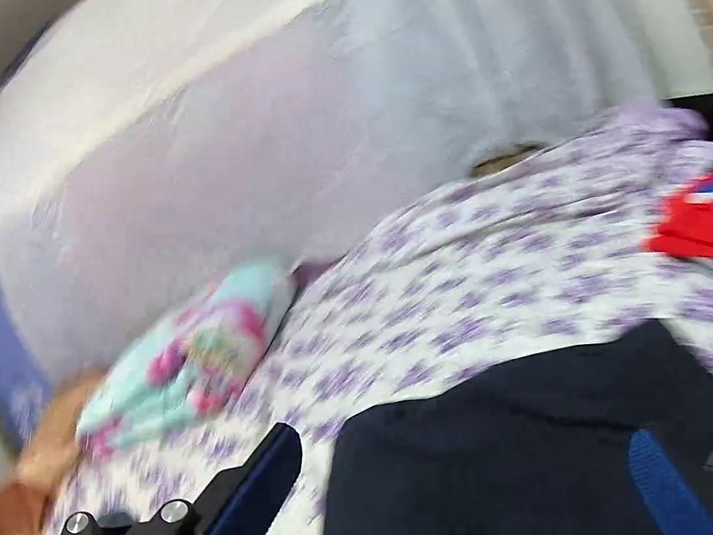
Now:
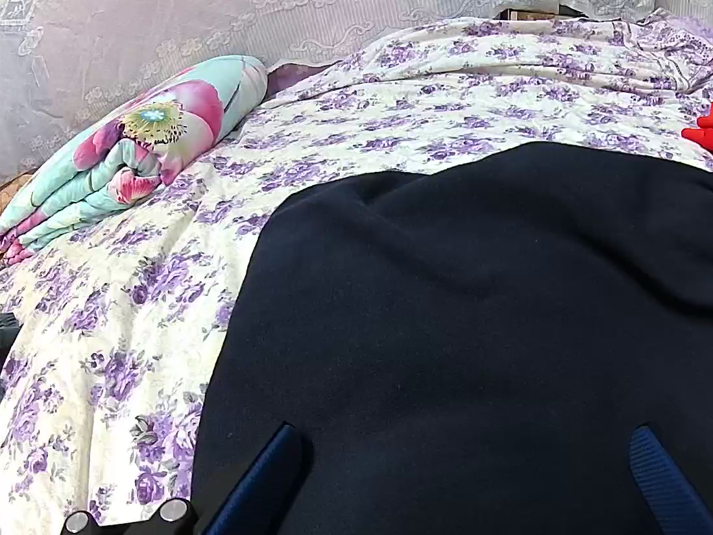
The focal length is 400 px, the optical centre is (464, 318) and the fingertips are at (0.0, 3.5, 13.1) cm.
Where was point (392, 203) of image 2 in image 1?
[418, 418]
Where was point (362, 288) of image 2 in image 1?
[413, 496]
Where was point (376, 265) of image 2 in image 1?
[419, 474]
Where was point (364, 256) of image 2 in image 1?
[409, 467]
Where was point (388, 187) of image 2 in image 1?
[411, 409]
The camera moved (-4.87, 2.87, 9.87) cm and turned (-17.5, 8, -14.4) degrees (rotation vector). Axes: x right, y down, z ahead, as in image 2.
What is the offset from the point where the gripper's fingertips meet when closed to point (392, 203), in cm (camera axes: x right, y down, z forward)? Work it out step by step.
Same point in image 1: (418, 418)
Lens distortion: too large to triangulate
Depth by eye ~ 14.4 cm
Right of the camera ~ -2.7 cm
Down from the camera ~ -4.3 cm
From the fingertips = (right, down, depth) - fingertips = (-2.7, -4.3, 14.4) - (0.0, 3.5, 13.1) = (-2.7, -7.8, 1.3) cm
Would closing now pinch that exact spot? no
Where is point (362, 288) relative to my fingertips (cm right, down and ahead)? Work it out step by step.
Same point in image 1: (413, 496)
Lens distortion: too large to triangulate
Depth by eye ~ 12.9 cm
Right of the camera = (x - centre x) * depth / focal length = (362 - 464) * 12.9 / 400 = -3.3 cm
Down from the camera = (y - centre y) * depth / focal length = (288 - 318) * 12.9 / 400 = -1.0 cm
From the fingertips = (right, down, depth) - fingertips = (-3.3, -1.0, 12.9) - (0.0, 3.5, 13.1) = (-3.3, -4.5, -0.2) cm
Would closing now pinch that exact spot? no
